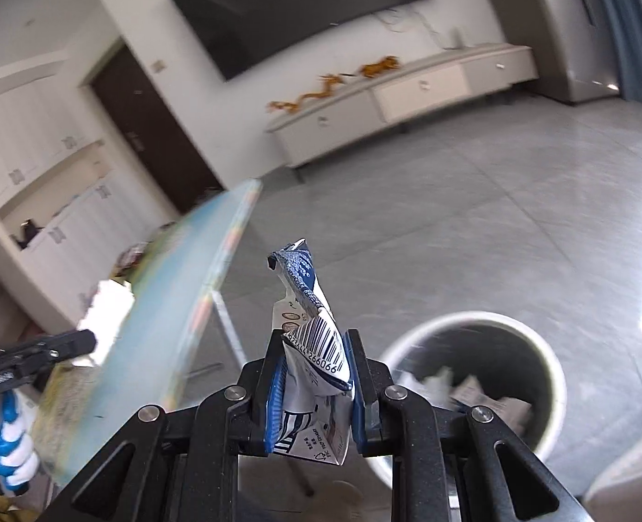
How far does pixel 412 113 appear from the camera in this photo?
1436 mm

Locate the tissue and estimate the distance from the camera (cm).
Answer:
(108,308), 16.1 cm

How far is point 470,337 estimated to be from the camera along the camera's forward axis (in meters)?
0.337

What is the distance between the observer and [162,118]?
2.213 metres

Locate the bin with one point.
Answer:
[554,380]

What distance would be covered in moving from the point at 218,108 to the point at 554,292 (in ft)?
6.674

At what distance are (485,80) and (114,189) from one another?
10.494ft

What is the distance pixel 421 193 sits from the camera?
105.5 cm

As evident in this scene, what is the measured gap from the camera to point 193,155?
246.7 centimetres

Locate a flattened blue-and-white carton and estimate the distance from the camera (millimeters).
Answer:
(313, 343), 94 millimeters

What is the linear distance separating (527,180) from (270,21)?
63.74 inches

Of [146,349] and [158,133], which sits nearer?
[146,349]

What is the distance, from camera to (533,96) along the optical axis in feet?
4.260

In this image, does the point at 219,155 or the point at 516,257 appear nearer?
the point at 516,257

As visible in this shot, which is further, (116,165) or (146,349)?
(116,165)

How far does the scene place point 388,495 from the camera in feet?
1.261

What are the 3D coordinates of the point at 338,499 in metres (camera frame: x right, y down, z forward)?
(0.035, 0.432, 0.385)

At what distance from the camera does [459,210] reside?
2.881ft

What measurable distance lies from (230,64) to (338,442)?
1940mm

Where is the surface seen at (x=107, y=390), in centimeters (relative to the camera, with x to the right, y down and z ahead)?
(-23.9, 14.5, 22.9)
